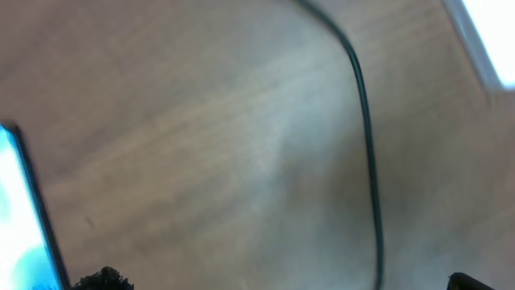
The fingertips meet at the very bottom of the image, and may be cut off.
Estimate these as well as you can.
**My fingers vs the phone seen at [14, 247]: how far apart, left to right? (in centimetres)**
23.2 cm to the left

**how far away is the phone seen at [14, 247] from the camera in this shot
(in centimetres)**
27.3 cm

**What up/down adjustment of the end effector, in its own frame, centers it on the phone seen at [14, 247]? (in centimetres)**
10.3 cm down

